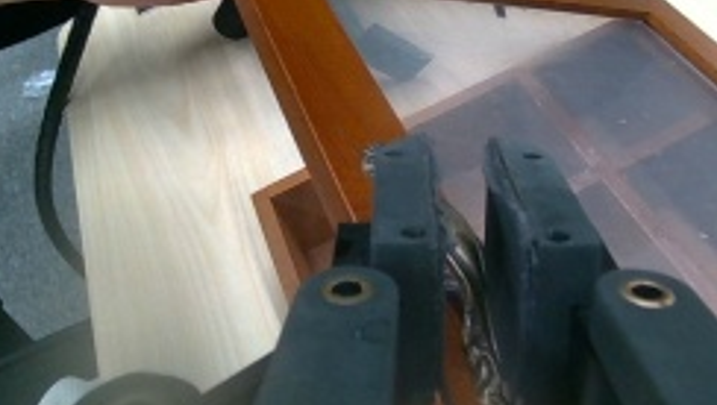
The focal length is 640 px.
Let me know whether the surface at (x=703, y=71) is farther from the camera than 36 cm. True or false?
Answer:
False.
At which pixel can you see the small ornate metal handle, and how far away, in cm? Answer 'can't see it' if you can't see it.
Answer:
(x=471, y=286), 11.0 cm
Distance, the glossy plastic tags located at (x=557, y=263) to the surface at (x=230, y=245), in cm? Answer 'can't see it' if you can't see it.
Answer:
can't see it
